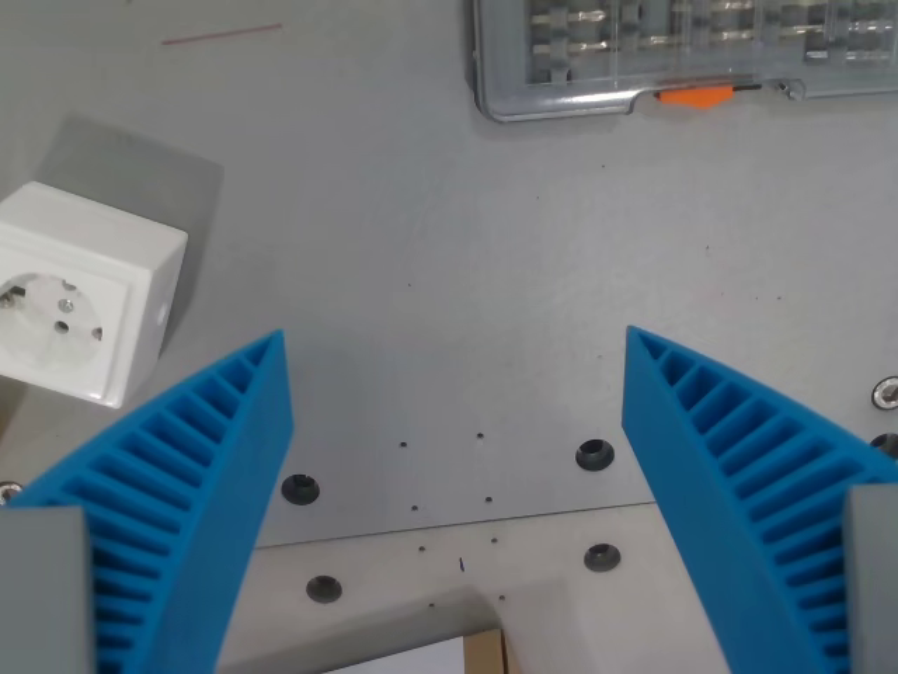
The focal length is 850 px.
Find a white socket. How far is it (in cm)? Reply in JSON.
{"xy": [89, 270], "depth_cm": 30.1}
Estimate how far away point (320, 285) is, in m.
0.357
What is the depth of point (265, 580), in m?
0.423
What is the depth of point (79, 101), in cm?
32.3
